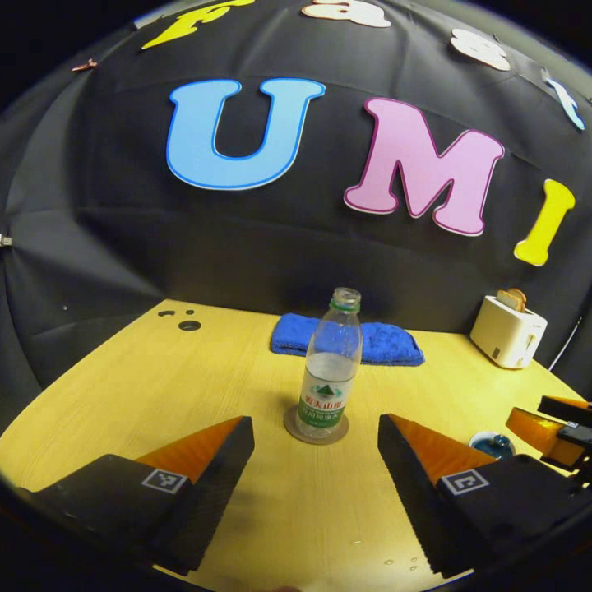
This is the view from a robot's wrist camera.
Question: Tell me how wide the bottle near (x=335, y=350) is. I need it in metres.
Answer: approximately 0.057 metres

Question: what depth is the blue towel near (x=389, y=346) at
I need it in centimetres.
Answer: approximately 55.2 centimetres

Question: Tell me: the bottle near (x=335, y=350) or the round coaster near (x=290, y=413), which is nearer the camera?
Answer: the bottle

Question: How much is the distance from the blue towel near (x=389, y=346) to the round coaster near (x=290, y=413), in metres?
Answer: approximately 0.288 metres

